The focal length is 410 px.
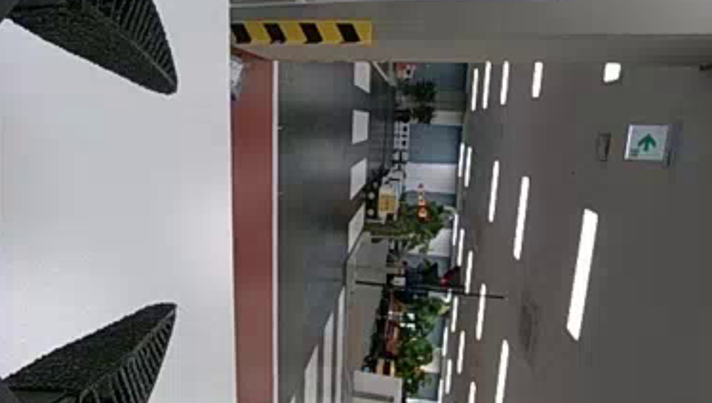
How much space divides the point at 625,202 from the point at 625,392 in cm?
142.6

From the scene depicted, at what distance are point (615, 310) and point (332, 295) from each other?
3.50m

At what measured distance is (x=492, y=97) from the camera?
899.2cm

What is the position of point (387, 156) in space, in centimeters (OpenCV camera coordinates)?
(76.5, -110.9, 1023.5)

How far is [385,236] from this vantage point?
8769 millimetres

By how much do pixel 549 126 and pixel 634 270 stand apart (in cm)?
266.8

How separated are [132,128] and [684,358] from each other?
10.560ft

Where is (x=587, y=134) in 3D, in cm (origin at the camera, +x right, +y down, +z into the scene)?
(228.5, -67.1, 413.4)

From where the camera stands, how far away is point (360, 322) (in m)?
7.72

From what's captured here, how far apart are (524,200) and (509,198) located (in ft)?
3.02

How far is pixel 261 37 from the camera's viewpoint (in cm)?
208.0

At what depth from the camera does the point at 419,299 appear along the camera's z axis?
8.50m

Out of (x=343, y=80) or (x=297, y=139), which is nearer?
(x=297, y=139)

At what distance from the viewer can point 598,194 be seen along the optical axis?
12.443ft

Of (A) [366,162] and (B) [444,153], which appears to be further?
(B) [444,153]

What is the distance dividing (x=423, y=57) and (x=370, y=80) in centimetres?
573.4

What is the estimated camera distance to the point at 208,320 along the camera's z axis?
0.53 meters

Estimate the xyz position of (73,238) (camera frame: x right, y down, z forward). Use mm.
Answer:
(-225, 30, 317)

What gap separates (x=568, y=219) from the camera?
444.6 centimetres

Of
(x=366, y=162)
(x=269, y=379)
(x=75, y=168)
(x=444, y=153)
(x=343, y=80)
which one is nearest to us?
(x=75, y=168)

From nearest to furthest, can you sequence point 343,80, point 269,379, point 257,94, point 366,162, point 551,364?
1. point 257,94
2. point 269,379
3. point 551,364
4. point 343,80
5. point 366,162

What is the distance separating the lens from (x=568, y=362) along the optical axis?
4133 millimetres

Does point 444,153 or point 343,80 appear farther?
point 444,153
